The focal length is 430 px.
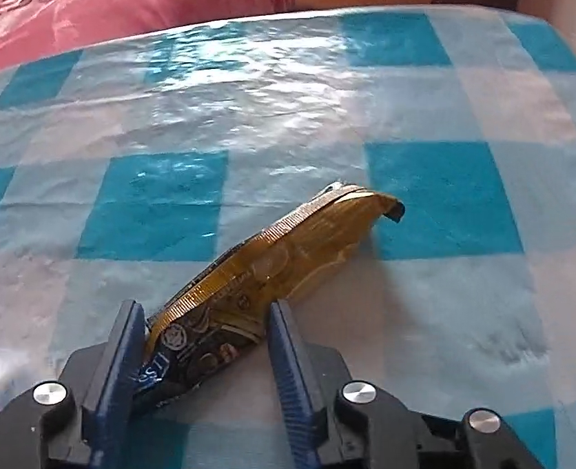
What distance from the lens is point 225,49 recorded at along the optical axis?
22.6 cm

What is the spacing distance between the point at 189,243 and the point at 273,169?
4.7 cm

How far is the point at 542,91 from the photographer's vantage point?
0.627 feet

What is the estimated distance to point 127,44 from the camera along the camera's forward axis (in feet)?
0.798

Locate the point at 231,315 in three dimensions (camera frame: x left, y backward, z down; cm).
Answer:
(1.6, -12.1, 2.4)

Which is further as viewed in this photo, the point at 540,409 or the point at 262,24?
the point at 262,24

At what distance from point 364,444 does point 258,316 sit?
0.200ft

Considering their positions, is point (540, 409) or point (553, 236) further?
point (553, 236)

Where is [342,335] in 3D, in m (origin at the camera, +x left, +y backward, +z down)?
(-0.018, -0.132, 0.032)

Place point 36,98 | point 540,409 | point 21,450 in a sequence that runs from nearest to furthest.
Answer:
point 21,450 < point 540,409 < point 36,98

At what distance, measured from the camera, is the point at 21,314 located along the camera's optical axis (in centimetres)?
13.9

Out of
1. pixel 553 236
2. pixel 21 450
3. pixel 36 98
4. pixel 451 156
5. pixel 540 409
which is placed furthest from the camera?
pixel 36 98

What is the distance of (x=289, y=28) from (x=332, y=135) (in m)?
0.098

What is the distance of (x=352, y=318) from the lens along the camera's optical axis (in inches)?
5.29

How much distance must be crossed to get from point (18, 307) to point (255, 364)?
3.78 inches

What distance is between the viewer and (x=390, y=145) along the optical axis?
0.574ft

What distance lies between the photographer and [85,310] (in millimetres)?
140

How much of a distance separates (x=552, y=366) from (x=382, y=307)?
6.6cm

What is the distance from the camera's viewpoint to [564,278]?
13.4cm

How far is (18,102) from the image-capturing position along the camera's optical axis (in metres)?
0.222

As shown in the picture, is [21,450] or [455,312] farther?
[455,312]

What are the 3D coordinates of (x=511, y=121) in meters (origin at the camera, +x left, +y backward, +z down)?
(-0.110, -0.179, -0.051)

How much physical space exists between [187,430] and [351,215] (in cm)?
8.3
